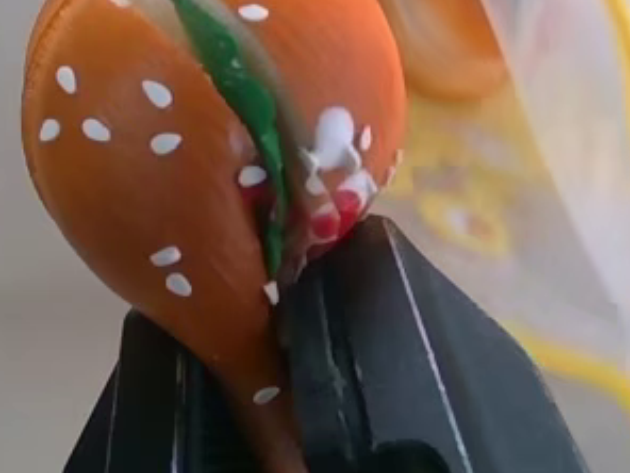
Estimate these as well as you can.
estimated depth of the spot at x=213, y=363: 2.8 in
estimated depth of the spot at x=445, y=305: 2.7 in
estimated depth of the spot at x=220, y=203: 2.5 in
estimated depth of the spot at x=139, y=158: 2.4 in
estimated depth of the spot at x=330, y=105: 2.6 in
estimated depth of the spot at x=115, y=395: 2.8 in
